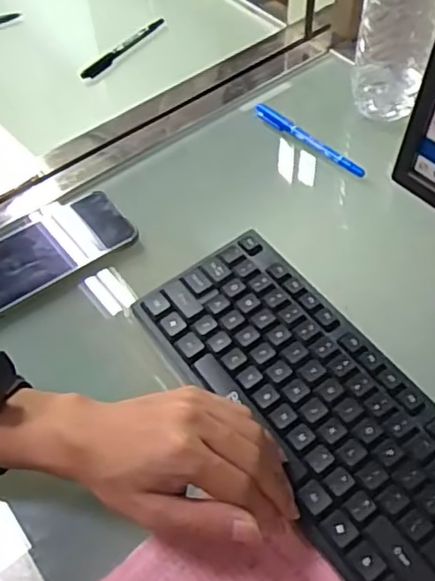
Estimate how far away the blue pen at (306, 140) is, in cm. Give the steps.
Opposite edges: (255, 106), (363, 177)
Physical span across the view ≈ 13.0 cm
Span in the image = √((363 − 255)² + (177 − 106)²) = 129 px
Focal length ≈ 620 px
Distance = focal length × physical span ÷ span in the image = 620 × 13.0 ÷ 129 = 62.5 cm
